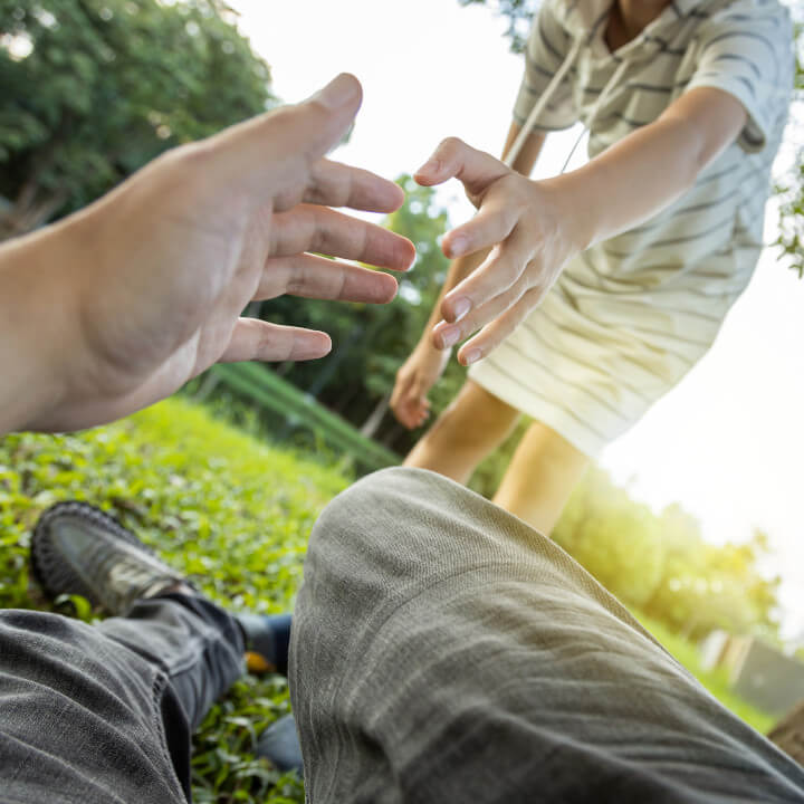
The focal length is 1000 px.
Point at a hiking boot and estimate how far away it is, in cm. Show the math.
Pixel: (95, 558)
Endpoints: (34, 532), (188, 586)
Size in pixels = √((188 − 34)² + (586 − 532)²) = 163 px
Real size ≈ 22.0 cm
Distance = focal length × real size / size in pixels = 1000 × 22.0 / 163 = 135.0 cm
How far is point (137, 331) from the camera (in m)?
0.69
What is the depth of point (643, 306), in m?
1.39
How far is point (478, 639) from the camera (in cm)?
63.1
